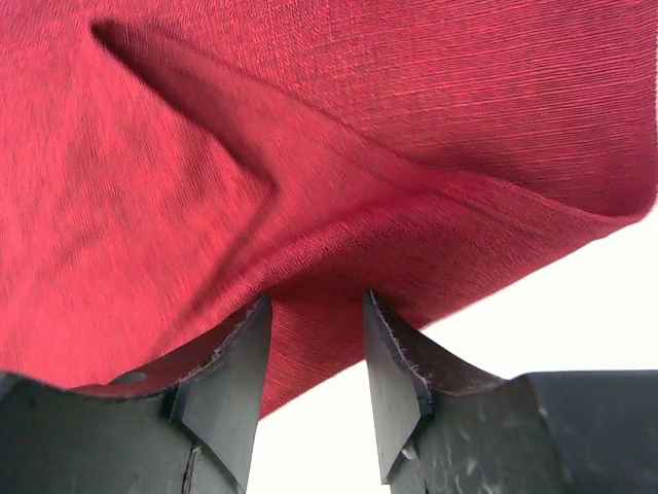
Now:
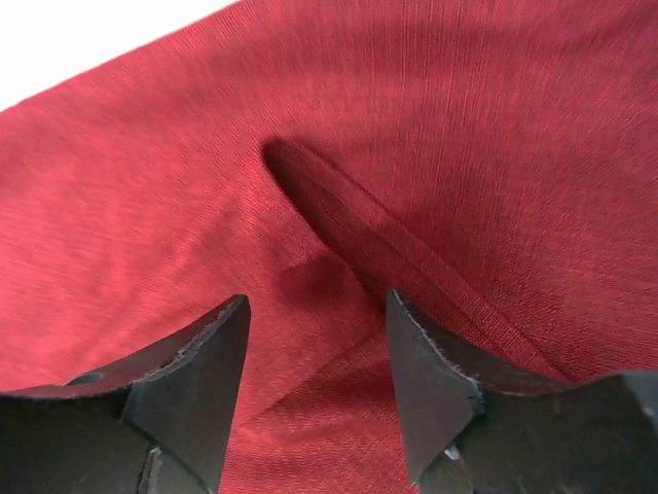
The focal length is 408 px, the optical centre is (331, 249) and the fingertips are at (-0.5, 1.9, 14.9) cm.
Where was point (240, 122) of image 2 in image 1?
[62, 3]
